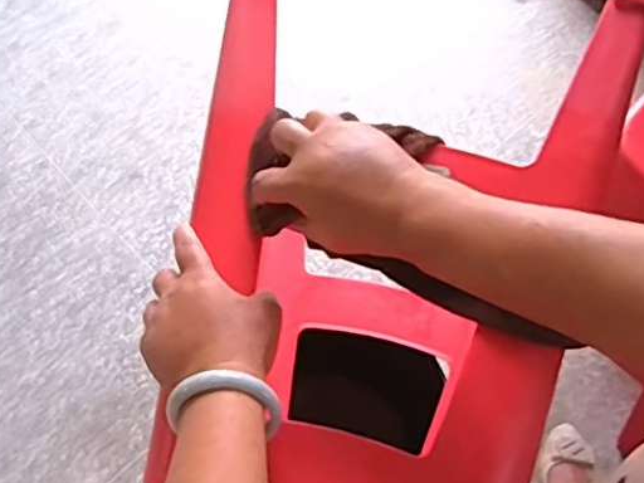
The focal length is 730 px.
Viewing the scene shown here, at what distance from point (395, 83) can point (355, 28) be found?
161 mm

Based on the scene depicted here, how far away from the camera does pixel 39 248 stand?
130.6 centimetres

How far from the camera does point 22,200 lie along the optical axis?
1.36 metres

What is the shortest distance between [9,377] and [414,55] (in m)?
0.97

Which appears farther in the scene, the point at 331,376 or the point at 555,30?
the point at 555,30

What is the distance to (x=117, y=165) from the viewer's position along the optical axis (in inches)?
55.09

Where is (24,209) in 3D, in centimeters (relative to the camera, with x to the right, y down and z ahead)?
(-55.6, -6.0, 135.1)

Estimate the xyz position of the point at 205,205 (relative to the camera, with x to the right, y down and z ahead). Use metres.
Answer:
(-0.095, -0.029, 0.591)

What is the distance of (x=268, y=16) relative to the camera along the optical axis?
62.7 cm

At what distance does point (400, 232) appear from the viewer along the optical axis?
18.43 inches

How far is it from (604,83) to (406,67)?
91.2 centimetres

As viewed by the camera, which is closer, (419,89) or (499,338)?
(499,338)

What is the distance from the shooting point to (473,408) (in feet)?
1.69

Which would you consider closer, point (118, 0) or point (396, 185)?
point (396, 185)

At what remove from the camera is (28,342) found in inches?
48.04

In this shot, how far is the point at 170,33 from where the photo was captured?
1563 millimetres

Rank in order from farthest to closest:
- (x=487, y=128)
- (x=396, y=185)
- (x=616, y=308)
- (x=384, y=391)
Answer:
(x=487, y=128), (x=384, y=391), (x=396, y=185), (x=616, y=308)

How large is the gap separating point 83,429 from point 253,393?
2.632ft

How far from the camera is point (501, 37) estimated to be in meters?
1.51

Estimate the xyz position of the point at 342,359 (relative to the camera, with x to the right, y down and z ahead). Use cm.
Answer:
(3.0, 16.9, 103.5)

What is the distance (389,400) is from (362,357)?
72 mm

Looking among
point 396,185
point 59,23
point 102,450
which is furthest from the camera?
point 59,23

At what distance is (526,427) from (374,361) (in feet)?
1.69
